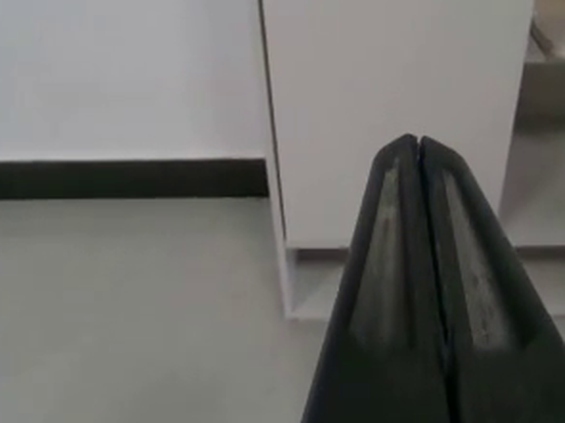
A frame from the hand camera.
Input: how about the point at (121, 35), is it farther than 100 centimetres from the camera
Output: no
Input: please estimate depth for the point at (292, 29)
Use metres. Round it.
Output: The point at (292, 29) sits about 0.54 metres away.
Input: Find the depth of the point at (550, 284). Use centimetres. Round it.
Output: The point at (550, 284) sits about 75 centimetres away.
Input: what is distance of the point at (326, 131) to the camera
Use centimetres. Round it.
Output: The depth is 61 centimetres.
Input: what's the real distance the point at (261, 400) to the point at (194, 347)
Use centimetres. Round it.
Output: About 11 centimetres.
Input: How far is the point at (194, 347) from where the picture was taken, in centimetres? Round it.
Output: 76 centimetres from the camera.
